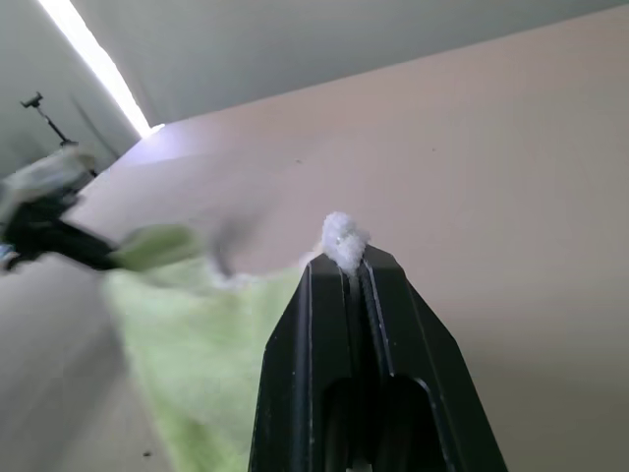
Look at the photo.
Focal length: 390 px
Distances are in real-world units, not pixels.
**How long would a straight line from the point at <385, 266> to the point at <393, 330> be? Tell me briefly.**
Around 1.6 centimetres, point to point.

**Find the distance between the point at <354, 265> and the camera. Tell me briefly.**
About 8.3 centimetres.

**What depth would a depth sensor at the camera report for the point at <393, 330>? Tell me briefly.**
Looks like 6.4 centimetres.

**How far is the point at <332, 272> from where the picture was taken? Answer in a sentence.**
It's roughly 7.8 centimetres from the lens.

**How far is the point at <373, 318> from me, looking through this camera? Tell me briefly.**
About 6.7 centimetres.

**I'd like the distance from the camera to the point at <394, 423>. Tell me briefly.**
Maybe 6.0 centimetres.

